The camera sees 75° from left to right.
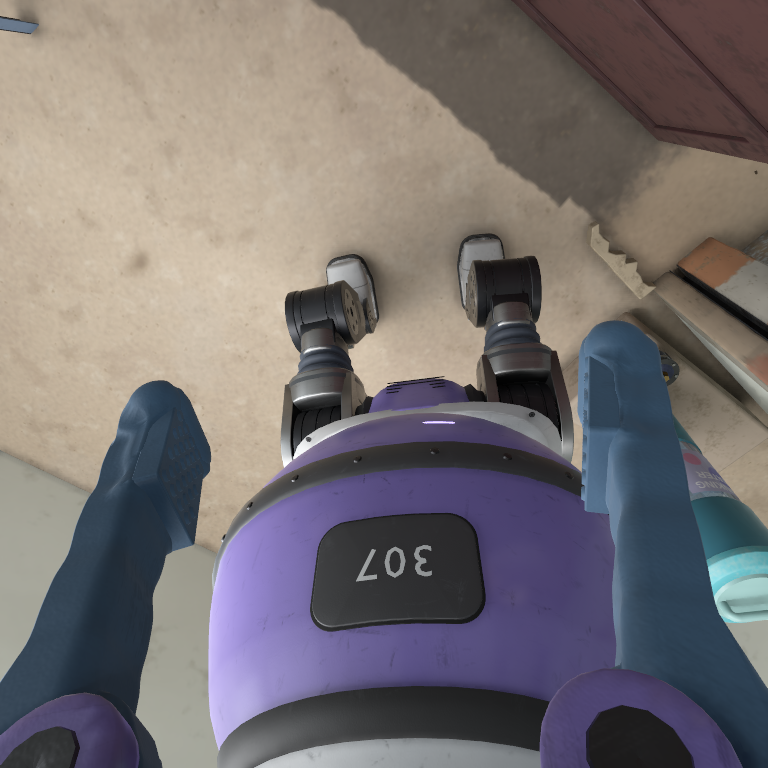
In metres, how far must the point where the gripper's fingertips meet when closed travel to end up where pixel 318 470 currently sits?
0.312

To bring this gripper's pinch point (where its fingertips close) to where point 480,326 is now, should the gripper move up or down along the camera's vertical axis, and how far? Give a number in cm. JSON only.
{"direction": "up", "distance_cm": 11.0}

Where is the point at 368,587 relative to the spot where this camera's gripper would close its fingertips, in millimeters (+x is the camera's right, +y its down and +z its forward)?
(-9, 131, 196)

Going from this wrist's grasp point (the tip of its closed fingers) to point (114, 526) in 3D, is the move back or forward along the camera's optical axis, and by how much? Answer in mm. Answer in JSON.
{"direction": "back", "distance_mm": 41}

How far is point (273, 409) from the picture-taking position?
1511mm

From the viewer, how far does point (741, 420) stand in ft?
4.185

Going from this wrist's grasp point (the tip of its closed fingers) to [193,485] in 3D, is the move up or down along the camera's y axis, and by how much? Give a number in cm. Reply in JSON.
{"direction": "down", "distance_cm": 2.2}

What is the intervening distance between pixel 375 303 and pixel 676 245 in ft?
2.443

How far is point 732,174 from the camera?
3.690 ft

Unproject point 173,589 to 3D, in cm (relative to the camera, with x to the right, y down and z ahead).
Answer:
(-69.8, 68.1, 166.1)

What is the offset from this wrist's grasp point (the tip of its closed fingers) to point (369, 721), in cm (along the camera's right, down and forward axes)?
(-0.7, 18.3, 14.1)

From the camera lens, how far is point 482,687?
28.8 centimetres

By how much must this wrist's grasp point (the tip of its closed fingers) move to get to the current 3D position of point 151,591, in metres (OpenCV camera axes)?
(-0.045, 0.037, -0.038)

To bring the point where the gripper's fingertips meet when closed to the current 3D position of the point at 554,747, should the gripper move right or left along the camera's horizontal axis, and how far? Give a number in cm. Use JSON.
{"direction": "right", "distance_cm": 1.8}

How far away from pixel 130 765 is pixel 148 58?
133.5 cm

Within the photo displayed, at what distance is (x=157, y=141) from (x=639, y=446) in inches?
52.31

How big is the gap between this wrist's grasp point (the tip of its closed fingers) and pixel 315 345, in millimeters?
758

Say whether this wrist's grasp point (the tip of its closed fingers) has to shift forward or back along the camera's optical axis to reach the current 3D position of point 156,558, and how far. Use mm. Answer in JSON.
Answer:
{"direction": "back", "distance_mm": 33}

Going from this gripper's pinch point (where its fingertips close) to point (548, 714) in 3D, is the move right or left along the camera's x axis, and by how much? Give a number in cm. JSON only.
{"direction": "right", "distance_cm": 1.8}

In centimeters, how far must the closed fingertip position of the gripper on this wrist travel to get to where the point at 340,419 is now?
67.7
